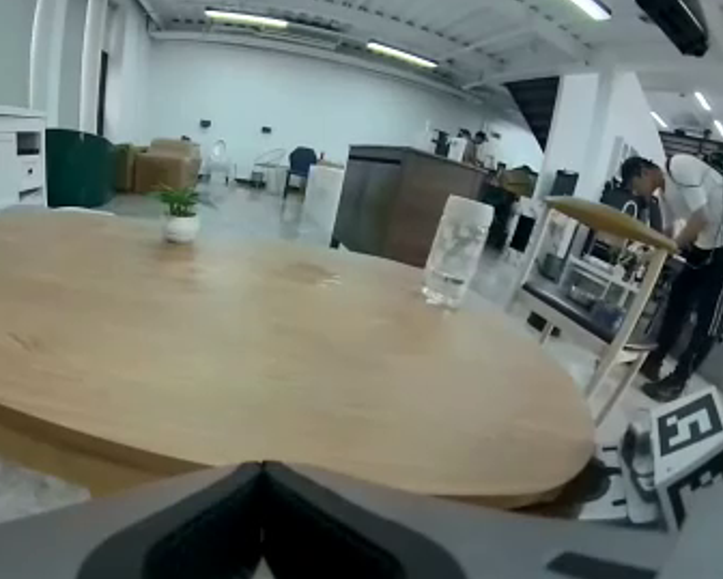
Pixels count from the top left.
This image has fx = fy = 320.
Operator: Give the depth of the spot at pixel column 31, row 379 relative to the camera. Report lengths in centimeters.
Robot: Its depth is about 12.9 cm.
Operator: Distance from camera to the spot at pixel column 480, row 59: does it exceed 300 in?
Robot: No.
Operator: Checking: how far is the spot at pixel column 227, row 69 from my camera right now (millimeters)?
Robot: About 4190 mm from the camera.
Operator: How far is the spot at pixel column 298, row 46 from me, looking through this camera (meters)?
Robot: The spot at pixel column 298, row 46 sits about 4.382 m away.
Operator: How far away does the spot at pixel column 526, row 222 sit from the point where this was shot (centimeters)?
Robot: 393.6 cm, roughly.
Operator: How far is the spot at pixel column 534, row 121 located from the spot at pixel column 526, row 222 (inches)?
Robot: Roughly 104.3 in in a straight line.
